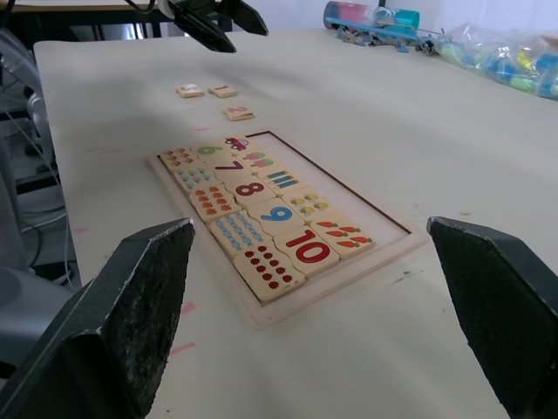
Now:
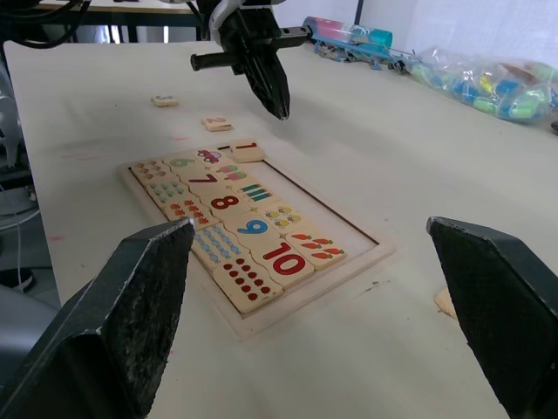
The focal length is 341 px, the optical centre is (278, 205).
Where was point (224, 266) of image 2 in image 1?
[245, 253]
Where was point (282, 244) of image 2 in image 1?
[307, 232]
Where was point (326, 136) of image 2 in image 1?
[351, 122]
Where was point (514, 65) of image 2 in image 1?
[556, 38]
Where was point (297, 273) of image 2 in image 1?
[321, 262]
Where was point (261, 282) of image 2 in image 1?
[282, 270]
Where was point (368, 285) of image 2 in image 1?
[398, 275]
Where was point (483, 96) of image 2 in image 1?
[521, 73]
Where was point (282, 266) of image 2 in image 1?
[305, 254]
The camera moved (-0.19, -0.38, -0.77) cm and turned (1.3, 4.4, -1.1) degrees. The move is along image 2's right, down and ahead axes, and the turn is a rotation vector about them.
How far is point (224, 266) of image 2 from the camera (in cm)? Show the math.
Match in image 1: (245, 253)
Lens distortion: small
With the camera's turn undone = (245, 253) rotated by (-1.3, -4.4, 1.1) degrees = (217, 261)
Shift in x = 217 - 224 = -7 px, too small to triangulate
Depth by eye: about 21.3 cm
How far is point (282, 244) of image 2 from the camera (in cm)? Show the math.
Match in image 1: (307, 232)
Lens distortion: small
With the camera's turn undone = (307, 232) rotated by (-1.3, -4.4, 1.1) degrees = (280, 240)
Shift in y = 240 - 244 = -4 px, too small to triangulate
Depth by eye: about 23.4 cm
